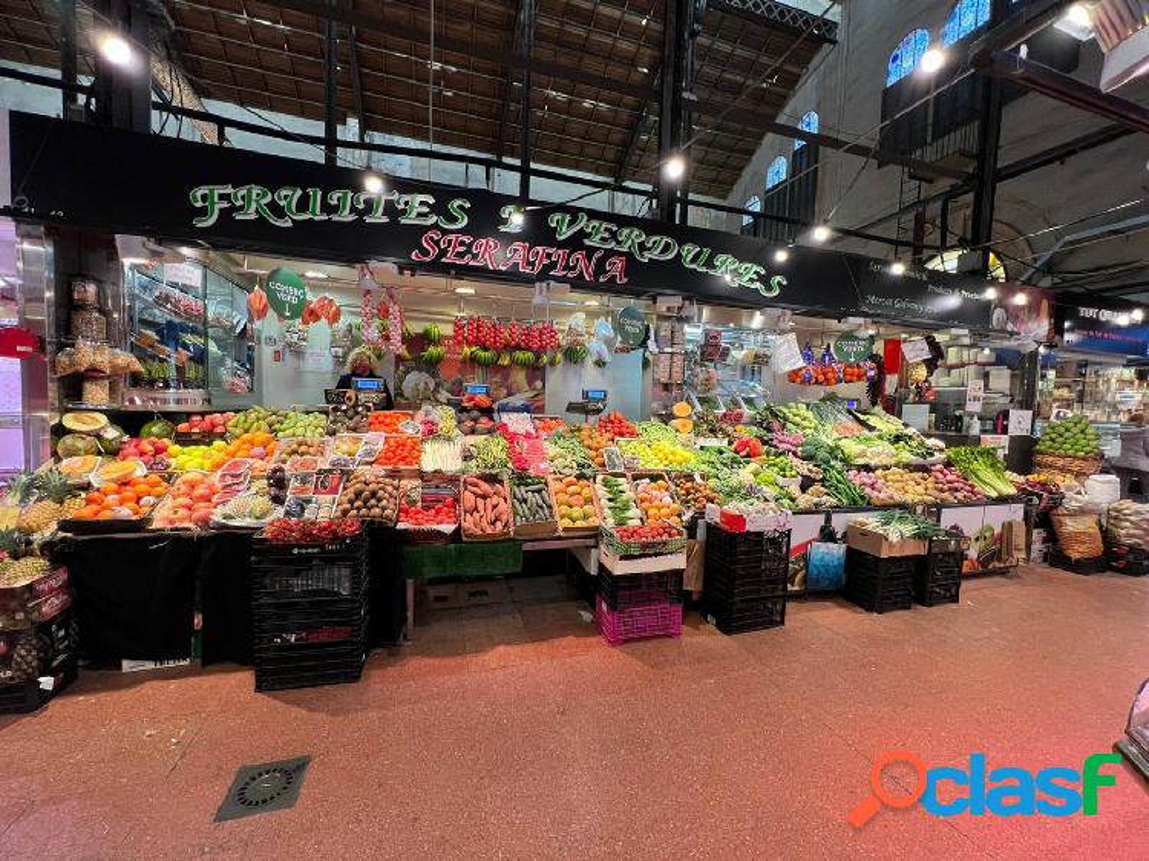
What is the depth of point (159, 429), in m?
4.535
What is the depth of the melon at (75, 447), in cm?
393.9
